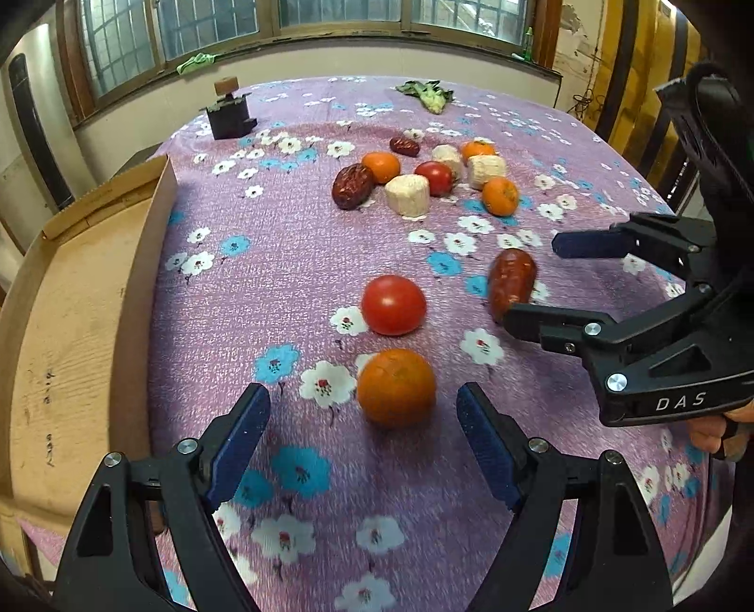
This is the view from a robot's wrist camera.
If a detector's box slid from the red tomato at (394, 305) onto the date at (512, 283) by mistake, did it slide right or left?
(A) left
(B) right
B

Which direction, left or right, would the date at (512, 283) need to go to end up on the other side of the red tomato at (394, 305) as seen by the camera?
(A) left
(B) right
A

